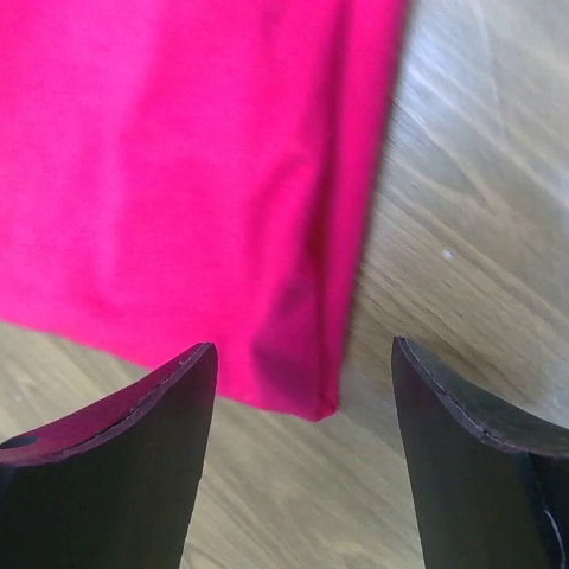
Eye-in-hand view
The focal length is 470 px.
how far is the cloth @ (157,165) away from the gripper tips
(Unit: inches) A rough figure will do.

3 in

